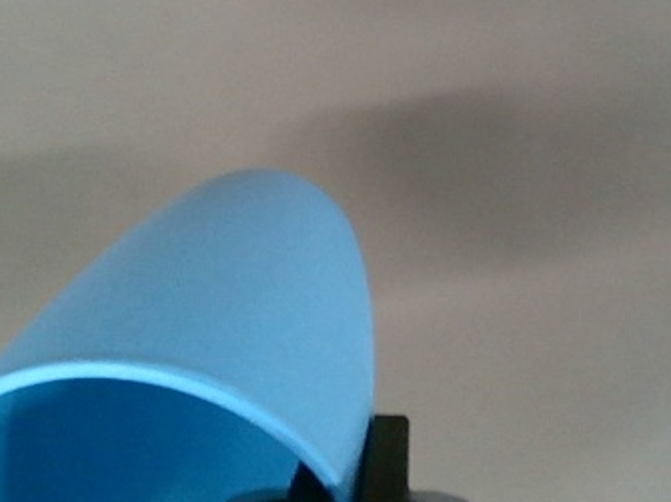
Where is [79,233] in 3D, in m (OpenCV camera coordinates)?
(-0.109, -0.008, 0.345)

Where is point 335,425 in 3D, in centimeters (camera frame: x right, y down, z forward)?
(0.0, 2.9, 13.5)

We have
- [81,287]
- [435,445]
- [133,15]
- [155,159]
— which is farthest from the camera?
[435,445]

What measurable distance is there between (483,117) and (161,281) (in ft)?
0.72

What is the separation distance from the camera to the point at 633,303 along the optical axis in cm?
37.7

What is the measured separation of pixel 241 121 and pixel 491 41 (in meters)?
0.11

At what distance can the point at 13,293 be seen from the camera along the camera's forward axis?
0.36 m

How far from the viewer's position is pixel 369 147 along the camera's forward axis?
1.087 ft

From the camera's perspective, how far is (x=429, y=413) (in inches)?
15.87

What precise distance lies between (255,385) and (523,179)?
0.24m

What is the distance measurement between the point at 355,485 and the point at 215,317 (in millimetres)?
38

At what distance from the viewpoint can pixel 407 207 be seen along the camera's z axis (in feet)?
1.14

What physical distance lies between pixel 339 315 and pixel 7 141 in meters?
0.22

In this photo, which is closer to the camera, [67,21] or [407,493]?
[407,493]

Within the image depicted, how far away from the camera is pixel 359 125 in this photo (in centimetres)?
32.6

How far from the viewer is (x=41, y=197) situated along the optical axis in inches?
13.23

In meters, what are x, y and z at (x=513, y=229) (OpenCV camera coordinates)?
(0.083, -0.010, 0.354)

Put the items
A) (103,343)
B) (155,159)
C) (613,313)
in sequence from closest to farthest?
(103,343)
(155,159)
(613,313)

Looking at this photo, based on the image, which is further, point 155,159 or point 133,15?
point 155,159

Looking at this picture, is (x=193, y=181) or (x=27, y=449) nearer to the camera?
(x=27, y=449)

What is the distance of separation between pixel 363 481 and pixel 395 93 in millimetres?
213

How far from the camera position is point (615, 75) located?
32.0 centimetres

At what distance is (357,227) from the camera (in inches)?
13.77
